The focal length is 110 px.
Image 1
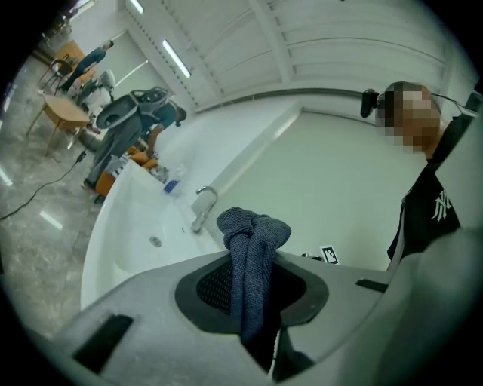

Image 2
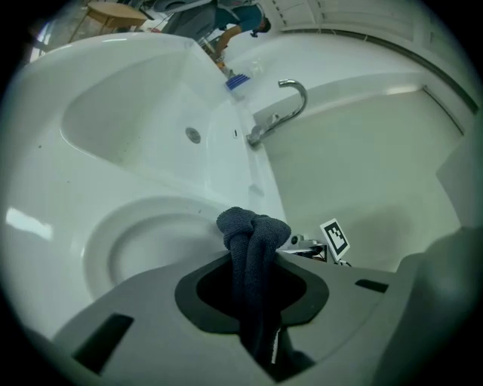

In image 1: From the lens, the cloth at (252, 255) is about 7.6 centimetres away.
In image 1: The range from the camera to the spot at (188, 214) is 73.9 centimetres.
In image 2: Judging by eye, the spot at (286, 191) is 54.9 centimetres from the camera.
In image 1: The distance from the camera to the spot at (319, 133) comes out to 99.4 centimetres.
